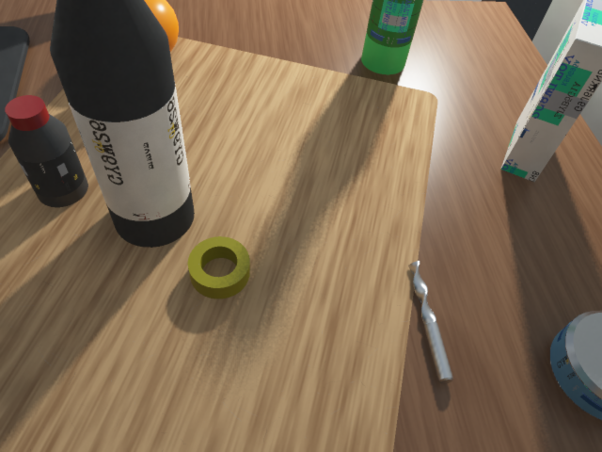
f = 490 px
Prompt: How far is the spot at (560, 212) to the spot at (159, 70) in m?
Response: about 0.426 m

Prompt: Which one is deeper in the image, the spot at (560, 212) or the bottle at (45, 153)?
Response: the spot at (560, 212)

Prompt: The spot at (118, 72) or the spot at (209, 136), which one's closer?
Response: the spot at (118, 72)

